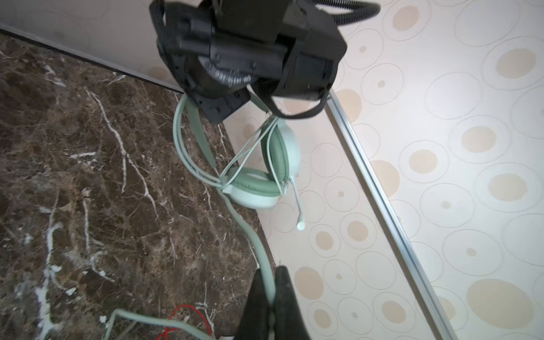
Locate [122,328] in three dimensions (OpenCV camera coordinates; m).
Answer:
(-0.247, 0.249, 0.315)

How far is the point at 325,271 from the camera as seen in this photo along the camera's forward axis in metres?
0.633

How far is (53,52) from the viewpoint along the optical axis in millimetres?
394

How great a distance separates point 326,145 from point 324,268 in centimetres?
38.1

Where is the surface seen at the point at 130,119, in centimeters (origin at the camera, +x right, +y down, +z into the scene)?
(-34.9, -11.1, 47.2)

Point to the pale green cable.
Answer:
(250, 235)

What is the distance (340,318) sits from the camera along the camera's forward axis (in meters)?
0.614

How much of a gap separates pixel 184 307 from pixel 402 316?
576mm

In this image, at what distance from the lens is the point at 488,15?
0.428 m

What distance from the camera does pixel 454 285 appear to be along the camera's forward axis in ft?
1.558

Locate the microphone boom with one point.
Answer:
[301,223]

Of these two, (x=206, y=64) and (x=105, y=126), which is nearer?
(x=206, y=64)

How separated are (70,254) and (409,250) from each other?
702 mm

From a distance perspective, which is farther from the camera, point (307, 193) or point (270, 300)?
point (307, 193)

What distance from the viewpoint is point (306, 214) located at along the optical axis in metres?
0.656

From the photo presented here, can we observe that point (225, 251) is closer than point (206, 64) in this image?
No

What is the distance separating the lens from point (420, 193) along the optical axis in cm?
50.0

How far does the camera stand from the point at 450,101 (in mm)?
463

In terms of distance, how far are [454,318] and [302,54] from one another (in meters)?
0.695
